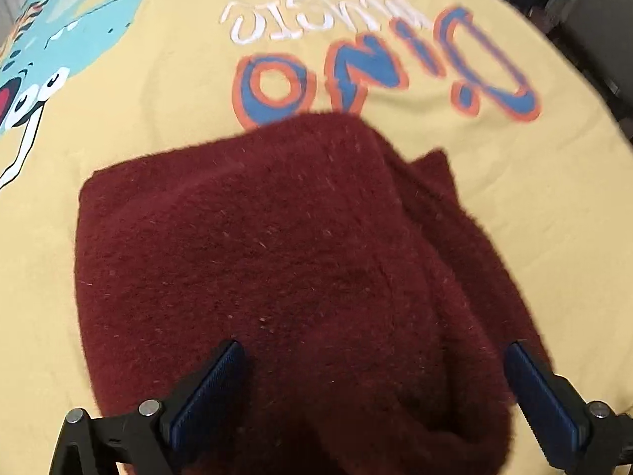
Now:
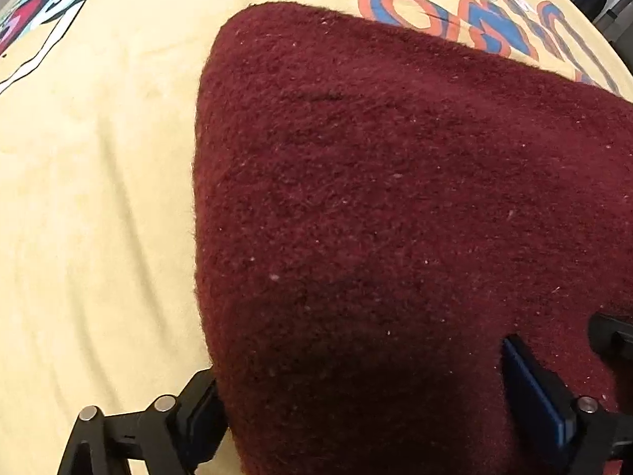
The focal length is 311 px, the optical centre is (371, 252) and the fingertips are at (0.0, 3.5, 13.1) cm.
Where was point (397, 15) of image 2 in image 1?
[259, 93]
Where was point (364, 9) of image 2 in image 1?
[235, 94]
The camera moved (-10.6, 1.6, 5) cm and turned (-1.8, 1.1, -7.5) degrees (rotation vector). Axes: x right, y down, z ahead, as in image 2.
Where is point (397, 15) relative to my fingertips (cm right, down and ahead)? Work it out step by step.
In image 1: (259, 93)
Lens distortion: too large to triangulate
Depth by eye ≈ 18.5 cm
Right of the camera ≈ 1.9 cm
Down from the camera ≈ -18.0 cm
From the fingertips = (right, down, depth) − fingertips = (1.9, -18.0, 18.5) − (0.0, 3.5, 13.1) = (1.9, -21.5, 5.4) cm
Would closing now pinch that exact spot? no
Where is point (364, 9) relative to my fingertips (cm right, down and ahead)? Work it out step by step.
In image 1: (235, 94)
Lens distortion: too large to triangulate
Depth by eye ≈ 17.9 cm
Right of the camera ≈ -0.5 cm
Down from the camera ≈ -18.0 cm
From the fingertips = (right, down, depth) − fingertips = (-0.5, -18.0, 17.9) − (0.0, 3.5, 13.1) = (-0.5, -21.5, 4.8) cm
Would closing now pinch that exact spot? no
